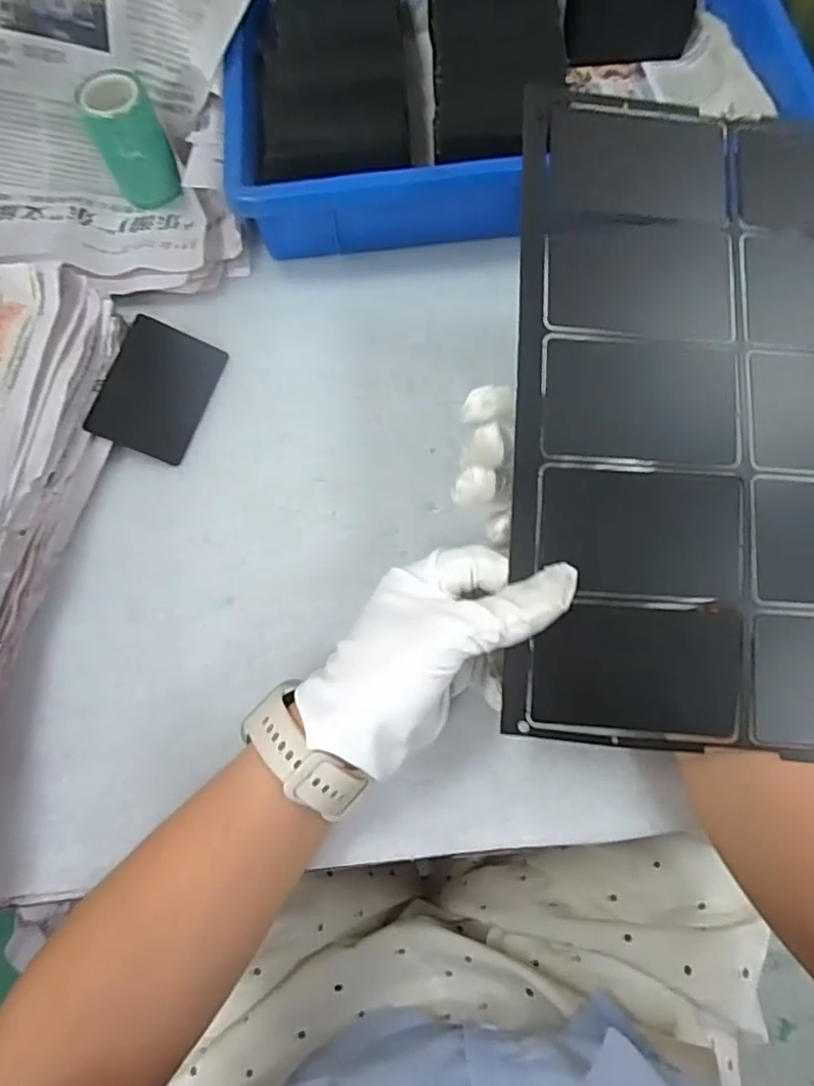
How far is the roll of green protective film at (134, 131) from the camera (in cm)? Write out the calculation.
Opposite edges: (98, 73), (160, 207)
True span ≈ 9.6 cm
Apparent span = sqrt((160 - 98)^2 + (207 - 73)^2) = 148 px
Focal length ≈ 600 px
Depth = focal length * true span / apparent span = 600 * 9.6 / 148 = 38.9 cm
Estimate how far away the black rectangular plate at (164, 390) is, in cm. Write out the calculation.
Opposite edges: (183, 332), (129, 449)
True span ≈ 8.0 cm
Apparent span = sqrt((183 - 129)^2 + (449 - 332)^2) = 129 px
Depth = focal length * true span / apparent span = 600 * 8.0 / 129 = 37.2 cm
